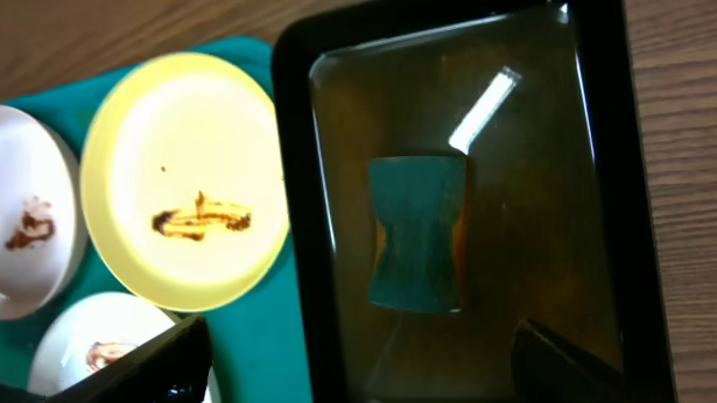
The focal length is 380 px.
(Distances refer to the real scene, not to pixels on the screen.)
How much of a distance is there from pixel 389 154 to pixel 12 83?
37.0cm

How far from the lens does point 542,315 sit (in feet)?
0.734

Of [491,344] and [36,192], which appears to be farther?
[36,192]

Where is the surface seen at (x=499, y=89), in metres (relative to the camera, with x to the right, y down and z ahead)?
(0.085, -0.068, 0.227)

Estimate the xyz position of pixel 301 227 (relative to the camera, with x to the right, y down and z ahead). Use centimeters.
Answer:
(-3.6, 1.6, 23.6)

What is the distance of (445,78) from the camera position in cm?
23.5

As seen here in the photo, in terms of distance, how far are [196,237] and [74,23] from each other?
226 mm

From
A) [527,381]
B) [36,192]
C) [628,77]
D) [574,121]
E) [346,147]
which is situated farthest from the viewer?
[36,192]

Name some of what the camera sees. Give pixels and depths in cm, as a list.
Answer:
- sponge (417, 233): 21.6 cm

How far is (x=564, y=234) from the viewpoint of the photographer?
0.219 metres

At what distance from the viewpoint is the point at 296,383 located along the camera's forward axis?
0.272m

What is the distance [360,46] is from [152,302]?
0.244m

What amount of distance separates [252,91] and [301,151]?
0.197 ft

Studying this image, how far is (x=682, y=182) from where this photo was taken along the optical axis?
0.669ft

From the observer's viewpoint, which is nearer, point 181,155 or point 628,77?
point 628,77

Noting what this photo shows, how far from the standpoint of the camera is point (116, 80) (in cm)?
30.3

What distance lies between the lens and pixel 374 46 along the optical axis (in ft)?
0.809

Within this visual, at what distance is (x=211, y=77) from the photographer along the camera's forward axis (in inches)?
10.64
